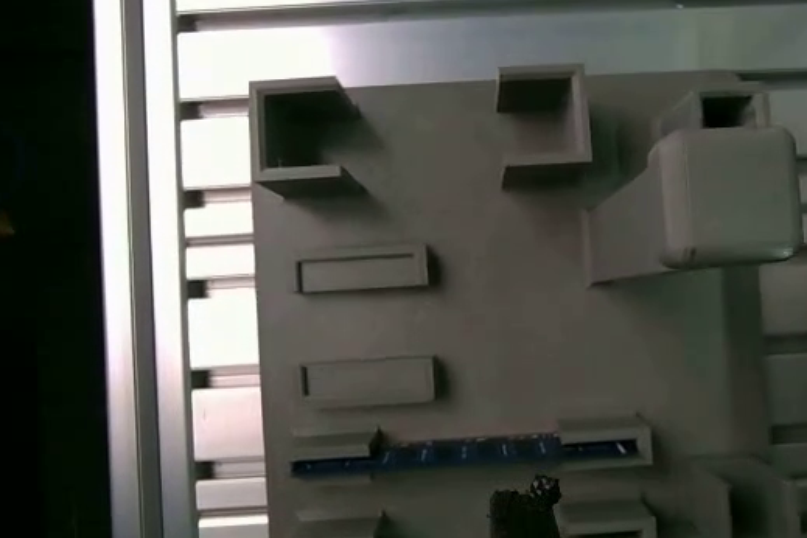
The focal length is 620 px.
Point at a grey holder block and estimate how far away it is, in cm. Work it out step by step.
Pixel: (335, 384)
Edge pixels: (303, 387), (434, 379)
Span in pixels = √((434 - 303)² + (387 - 379)²) = 131 px
Physical span ≈ 5.4 cm
Distance = focal length × physical span / span in pixels = 620 × 5.4 / 131 = 25.6 cm
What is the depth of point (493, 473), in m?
0.261
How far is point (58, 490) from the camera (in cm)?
103.5
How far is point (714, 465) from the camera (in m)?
0.258
